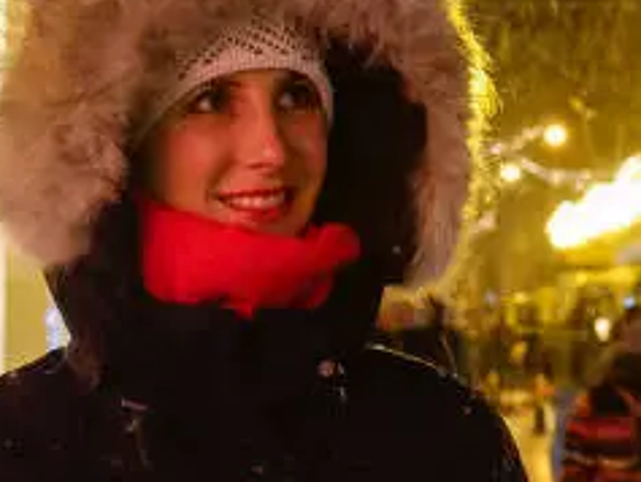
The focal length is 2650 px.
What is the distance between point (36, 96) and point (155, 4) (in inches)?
5.9

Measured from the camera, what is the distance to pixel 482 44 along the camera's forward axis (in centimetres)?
310

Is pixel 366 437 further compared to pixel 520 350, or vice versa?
pixel 520 350

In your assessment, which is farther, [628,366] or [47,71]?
[628,366]

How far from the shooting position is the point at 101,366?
7.75 feet

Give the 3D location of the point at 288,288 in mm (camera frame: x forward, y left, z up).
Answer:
(2465, 30, -44)

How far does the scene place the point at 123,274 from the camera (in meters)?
2.45

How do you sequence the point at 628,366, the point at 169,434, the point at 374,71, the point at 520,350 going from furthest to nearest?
the point at 520,350 > the point at 628,366 > the point at 374,71 > the point at 169,434

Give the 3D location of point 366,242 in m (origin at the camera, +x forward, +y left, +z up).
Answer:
(2.72, -0.05, 0.00)

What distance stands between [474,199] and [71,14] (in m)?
0.55

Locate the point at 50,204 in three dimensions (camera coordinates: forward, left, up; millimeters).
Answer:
(2485, 251, 34)

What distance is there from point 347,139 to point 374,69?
0.08m

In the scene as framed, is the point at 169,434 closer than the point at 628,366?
Yes

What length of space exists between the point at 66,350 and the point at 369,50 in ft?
1.71

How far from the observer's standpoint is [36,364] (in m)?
2.43

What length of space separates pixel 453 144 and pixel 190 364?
58 centimetres

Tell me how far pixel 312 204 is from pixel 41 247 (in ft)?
0.94

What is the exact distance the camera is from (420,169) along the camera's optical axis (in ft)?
9.23

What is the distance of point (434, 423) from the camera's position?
2500mm

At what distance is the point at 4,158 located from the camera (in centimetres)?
259

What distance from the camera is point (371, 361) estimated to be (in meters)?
2.56

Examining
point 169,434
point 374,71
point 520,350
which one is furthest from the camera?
point 520,350

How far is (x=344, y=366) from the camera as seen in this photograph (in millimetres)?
2506
